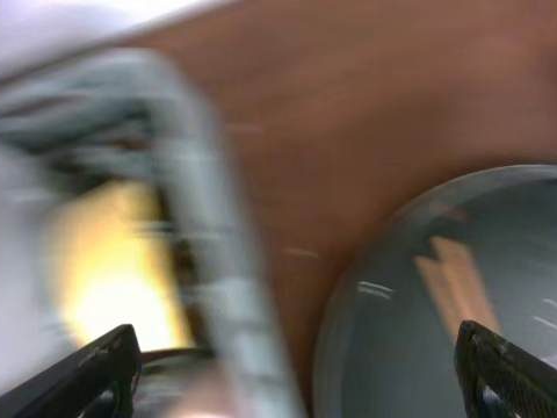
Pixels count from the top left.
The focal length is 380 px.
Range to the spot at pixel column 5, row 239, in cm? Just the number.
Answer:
32
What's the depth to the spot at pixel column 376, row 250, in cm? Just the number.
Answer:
32
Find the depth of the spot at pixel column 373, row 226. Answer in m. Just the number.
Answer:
0.32
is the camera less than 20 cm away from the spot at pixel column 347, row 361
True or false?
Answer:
false
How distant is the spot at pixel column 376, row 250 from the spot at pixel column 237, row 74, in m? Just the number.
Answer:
0.20
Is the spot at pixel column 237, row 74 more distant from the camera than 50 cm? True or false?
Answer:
false
